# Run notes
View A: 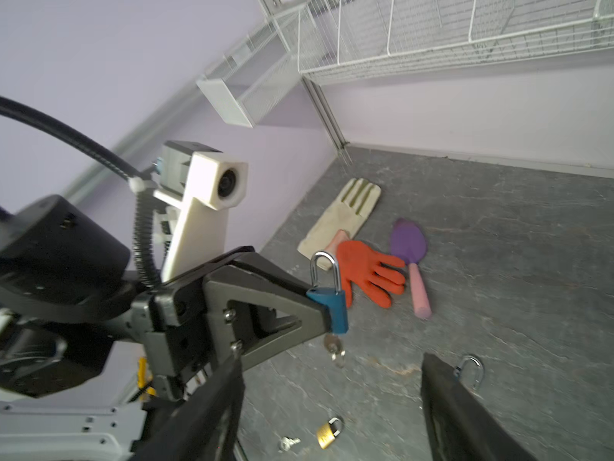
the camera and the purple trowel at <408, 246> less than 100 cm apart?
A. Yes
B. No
A
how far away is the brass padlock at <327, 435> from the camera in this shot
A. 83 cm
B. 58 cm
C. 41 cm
C
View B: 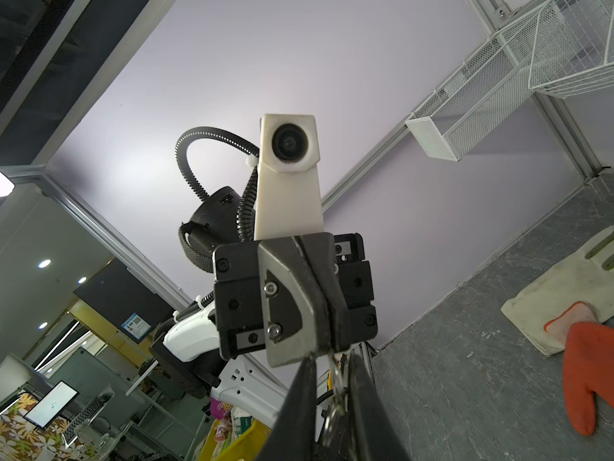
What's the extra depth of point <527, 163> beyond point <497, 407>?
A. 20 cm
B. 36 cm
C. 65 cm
A
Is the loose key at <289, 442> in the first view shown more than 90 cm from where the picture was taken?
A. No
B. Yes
A
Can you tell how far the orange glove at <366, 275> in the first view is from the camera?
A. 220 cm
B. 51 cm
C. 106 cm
B
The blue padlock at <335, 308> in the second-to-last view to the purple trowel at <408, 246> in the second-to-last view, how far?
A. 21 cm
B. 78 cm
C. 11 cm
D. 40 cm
D
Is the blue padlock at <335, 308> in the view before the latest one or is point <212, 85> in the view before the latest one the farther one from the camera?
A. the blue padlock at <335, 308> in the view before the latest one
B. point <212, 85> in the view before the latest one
B
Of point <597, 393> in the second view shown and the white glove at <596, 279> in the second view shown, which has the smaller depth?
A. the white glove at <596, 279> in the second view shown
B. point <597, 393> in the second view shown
B
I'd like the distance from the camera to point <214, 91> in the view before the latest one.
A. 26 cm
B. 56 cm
B
